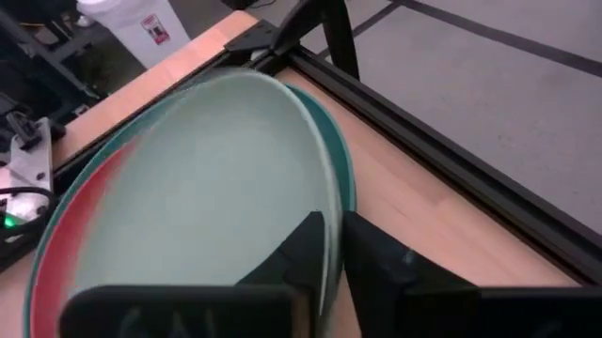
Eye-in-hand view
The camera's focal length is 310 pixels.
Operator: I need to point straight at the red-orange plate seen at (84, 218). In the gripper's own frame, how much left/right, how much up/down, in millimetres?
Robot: left by 191 millimetres, down by 68 millimetres
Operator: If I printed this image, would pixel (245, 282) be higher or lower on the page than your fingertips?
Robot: lower
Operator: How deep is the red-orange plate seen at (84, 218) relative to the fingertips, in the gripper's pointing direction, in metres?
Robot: approximately 0.123 metres
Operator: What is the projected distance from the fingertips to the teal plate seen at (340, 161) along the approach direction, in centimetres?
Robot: approximately 8.5 centimetres
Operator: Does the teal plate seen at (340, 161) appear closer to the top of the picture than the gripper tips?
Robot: yes
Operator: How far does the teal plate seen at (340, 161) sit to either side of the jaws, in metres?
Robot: right by 0.014 metres
